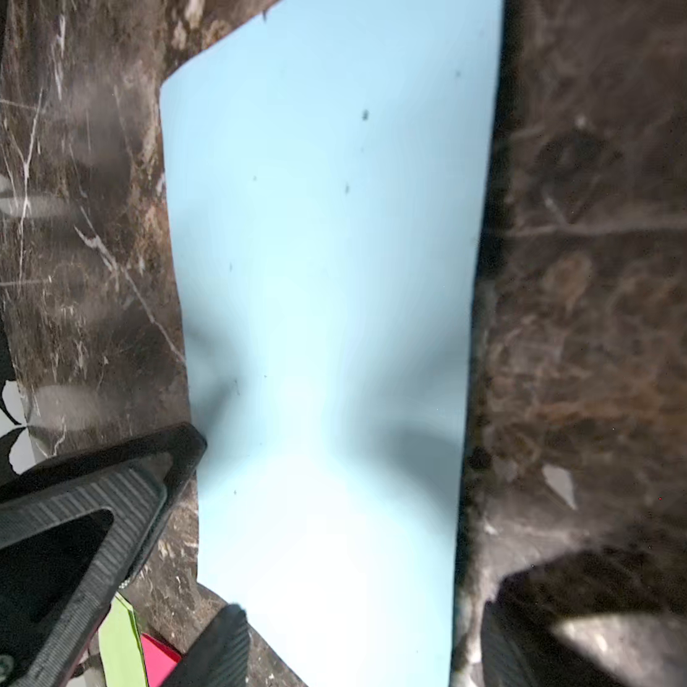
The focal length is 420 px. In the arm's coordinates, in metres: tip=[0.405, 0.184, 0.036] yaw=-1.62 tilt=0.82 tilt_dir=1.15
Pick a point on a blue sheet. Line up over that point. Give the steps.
Blue sheet: pixel (326, 119)
Where the gripper would land: (419, 575)
Gap right in the picture ≈ -0.030 m
Gap up in the picture ≈ 0.109 m
Picture right, in the arm's axes = (cos(yaw), sin(yaw)) = (cos(-1.62), sin(-1.62)) = (-0.049, -0.999)
Picture up, in the arm's axes = (-sin(yaw), cos(yaw)) = (0.999, -0.049)
Move = gap right × picture right + gap up × picture up = -0.030 × (-0.049, -0.999) + 0.109 × (0.999, -0.049) = (0.110, 0.025) m
Target = tip + move = (0.405, 0.184) + (0.110, 0.025) = (0.515, 0.209) m
Length of the move = √(0.110² + 0.025²) = 0.113 m
Lined up before moving (within 0.02 m)? 0.113 ≥ 0.02, so no
